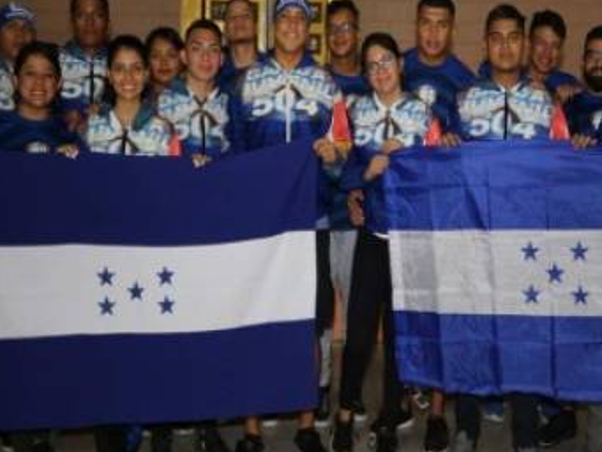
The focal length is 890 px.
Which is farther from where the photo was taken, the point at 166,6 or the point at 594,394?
the point at 166,6

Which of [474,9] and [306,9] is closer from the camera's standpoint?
[306,9]

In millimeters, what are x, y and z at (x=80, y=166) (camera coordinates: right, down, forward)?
(-779, -210, 3204)

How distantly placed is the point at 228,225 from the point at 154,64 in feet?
3.22

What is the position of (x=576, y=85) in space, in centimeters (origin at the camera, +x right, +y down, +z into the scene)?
(141, -72, 447)

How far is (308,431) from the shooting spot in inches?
141

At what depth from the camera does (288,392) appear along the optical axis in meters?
3.30

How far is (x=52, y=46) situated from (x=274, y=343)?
1.40 metres

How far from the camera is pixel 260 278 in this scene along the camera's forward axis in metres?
3.29

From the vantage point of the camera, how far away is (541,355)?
321 cm

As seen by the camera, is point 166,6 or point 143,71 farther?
point 166,6

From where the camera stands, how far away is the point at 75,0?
438cm

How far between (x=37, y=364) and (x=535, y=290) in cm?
181

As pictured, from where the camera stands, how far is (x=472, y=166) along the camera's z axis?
3247 mm

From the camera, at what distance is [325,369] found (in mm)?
4068

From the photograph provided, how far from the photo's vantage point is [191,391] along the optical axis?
3.25 m

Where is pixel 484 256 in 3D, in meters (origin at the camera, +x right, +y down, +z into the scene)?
(0.68, 0.11, 3.26)

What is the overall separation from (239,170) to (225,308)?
0.51 metres

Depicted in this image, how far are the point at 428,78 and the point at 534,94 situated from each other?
0.63 meters

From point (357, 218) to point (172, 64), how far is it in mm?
1060

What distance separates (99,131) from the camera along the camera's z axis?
132 inches
